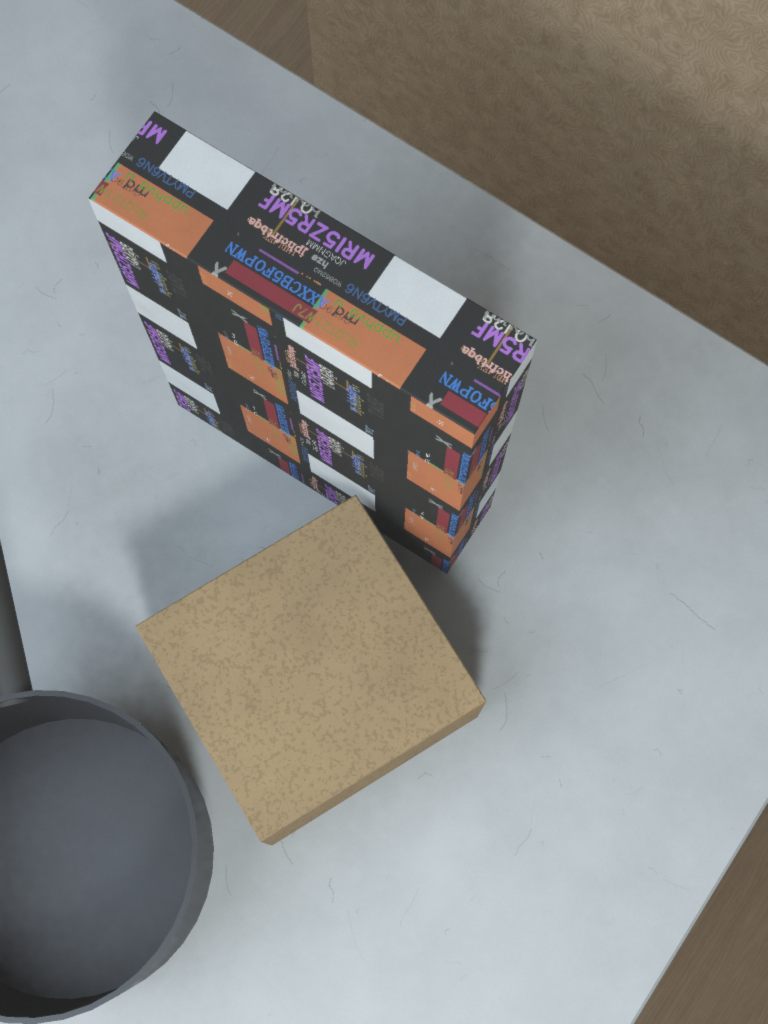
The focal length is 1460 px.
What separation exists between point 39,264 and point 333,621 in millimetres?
327

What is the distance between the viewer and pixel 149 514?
2.971 ft

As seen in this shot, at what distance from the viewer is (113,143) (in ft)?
3.175

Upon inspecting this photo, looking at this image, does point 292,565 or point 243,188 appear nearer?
point 243,188

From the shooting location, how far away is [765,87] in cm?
118.8

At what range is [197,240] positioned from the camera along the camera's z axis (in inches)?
25.11

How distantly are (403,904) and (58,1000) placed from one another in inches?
7.93

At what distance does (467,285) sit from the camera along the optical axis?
0.943 meters

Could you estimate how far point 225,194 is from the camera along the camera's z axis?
64.3 cm

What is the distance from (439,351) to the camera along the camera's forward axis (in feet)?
2.050

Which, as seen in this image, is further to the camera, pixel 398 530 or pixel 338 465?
pixel 398 530

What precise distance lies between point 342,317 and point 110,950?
41.9cm

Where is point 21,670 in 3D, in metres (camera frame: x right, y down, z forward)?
(-0.196, 0.086, 0.789)

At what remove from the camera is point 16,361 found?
93.0 cm

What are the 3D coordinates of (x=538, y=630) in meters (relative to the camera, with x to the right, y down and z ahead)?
(0.094, 0.072, 0.887)

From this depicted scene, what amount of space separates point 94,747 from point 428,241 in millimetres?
383
